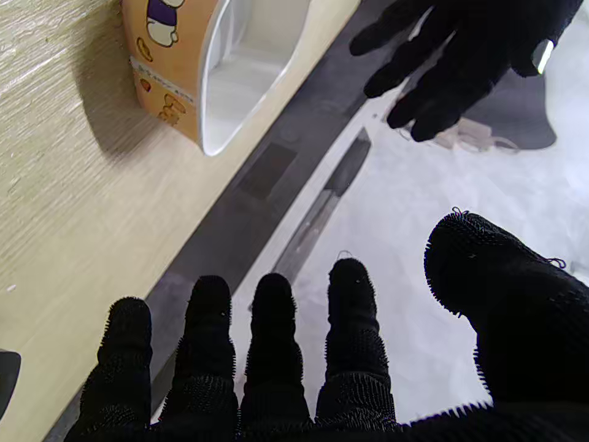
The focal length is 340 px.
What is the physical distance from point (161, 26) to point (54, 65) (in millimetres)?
52

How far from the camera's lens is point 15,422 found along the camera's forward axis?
26.4 cm

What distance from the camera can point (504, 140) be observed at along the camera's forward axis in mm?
693

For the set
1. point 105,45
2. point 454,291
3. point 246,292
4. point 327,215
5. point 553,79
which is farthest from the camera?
point 553,79

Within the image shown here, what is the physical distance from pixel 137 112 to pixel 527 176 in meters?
0.686

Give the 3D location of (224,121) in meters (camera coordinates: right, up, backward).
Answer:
(-0.056, 0.080, -0.267)

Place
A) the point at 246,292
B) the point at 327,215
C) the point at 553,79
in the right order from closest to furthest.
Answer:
the point at 246,292, the point at 327,215, the point at 553,79

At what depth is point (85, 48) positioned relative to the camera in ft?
0.513

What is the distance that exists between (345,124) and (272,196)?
0.231m

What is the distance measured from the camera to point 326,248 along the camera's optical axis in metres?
0.499

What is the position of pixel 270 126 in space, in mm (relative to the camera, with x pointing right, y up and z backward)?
(-45, 172, -610)

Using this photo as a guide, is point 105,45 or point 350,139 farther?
point 350,139

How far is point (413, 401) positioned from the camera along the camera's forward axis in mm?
402

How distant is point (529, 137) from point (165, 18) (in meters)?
0.779

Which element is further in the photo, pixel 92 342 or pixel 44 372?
pixel 92 342

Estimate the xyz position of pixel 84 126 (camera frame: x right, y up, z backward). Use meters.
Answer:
(-0.116, 0.052, -0.180)

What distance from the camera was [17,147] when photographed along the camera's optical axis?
0.148 meters

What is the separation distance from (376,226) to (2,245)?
46.2 centimetres

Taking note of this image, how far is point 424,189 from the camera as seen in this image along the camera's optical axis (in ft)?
1.939

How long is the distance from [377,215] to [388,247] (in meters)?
0.058

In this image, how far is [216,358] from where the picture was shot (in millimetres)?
97

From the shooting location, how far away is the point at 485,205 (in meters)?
0.590

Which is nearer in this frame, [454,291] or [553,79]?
[454,291]
